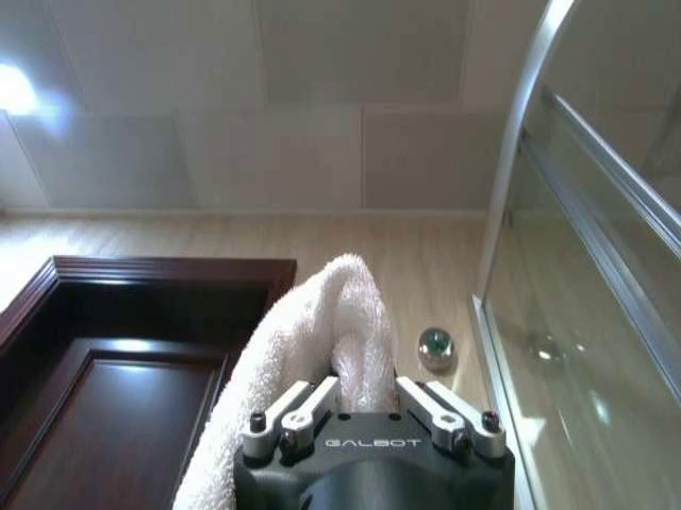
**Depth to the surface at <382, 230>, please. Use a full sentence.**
The camera sees the surface at <382, 230> at a depth of 122.4 cm.

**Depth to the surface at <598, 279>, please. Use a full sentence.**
The camera sees the surface at <598, 279> at a depth of 51.9 cm.

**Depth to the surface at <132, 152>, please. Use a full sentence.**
The camera sees the surface at <132, 152> at a depth of 122.6 cm.

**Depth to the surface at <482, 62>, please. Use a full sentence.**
The camera sees the surface at <482, 62> at a depth of 101.3 cm.

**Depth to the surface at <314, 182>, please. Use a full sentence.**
The camera sees the surface at <314, 182> at a depth of 123.7 cm.

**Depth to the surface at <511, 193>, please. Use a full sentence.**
The camera sees the surface at <511, 193> at a depth of 79.0 cm.

